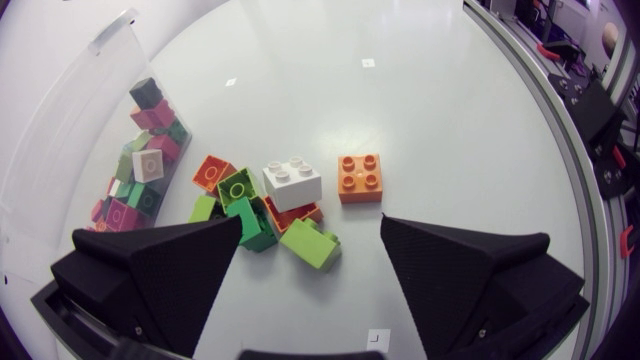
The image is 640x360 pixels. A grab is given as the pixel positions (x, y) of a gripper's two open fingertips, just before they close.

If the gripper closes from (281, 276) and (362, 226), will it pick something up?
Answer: Yes

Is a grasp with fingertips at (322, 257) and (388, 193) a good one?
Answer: No

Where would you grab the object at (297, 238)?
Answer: [[265, 232], [338, 182]]

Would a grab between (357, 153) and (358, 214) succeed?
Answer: Yes

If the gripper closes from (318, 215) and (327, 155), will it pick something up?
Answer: No

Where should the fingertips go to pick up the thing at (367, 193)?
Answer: [[354, 143], [367, 230]]

